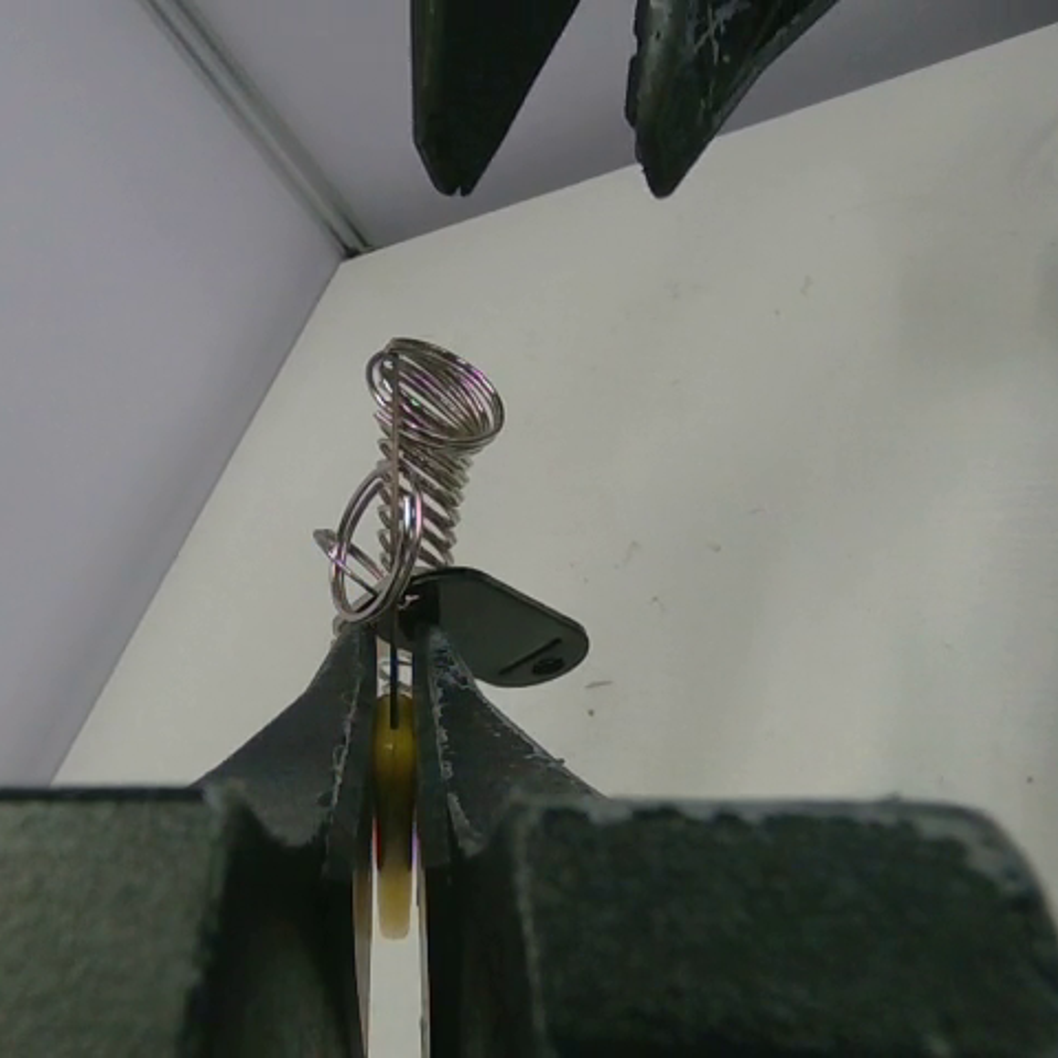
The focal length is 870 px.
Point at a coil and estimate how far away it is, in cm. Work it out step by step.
Location: (439, 413)
Opposite edges: (368, 619), (448, 351)
Span in pixels = sqrt((448 - 368)^2 + (619 - 351)^2) = 280 px
Real span ≈ 4.8 cm
Depth = focal length * real span / span in pixels = 870 * 4.8 / 280 = 14.9 cm
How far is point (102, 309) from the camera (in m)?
0.785
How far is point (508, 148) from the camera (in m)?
0.844
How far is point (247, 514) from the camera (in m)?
0.780
